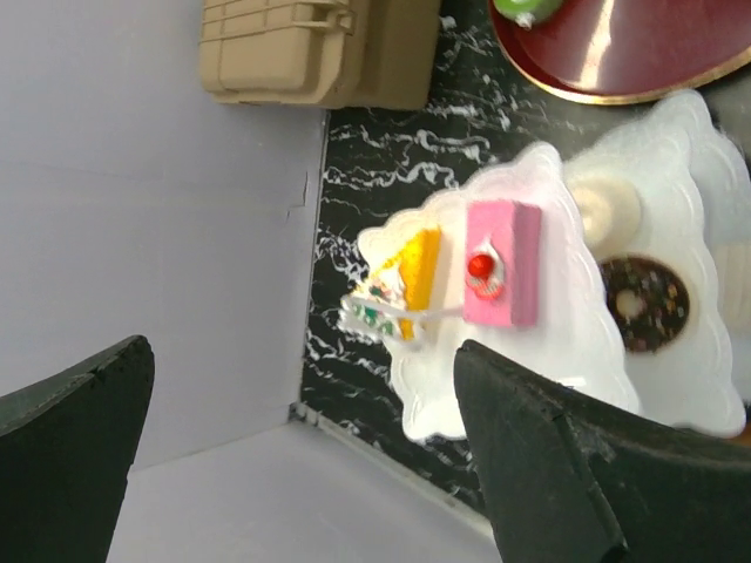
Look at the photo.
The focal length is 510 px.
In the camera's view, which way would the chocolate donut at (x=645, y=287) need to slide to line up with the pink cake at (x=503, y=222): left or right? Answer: left
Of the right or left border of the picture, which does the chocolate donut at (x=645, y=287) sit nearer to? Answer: right
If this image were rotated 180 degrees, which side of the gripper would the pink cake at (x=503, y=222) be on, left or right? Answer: left
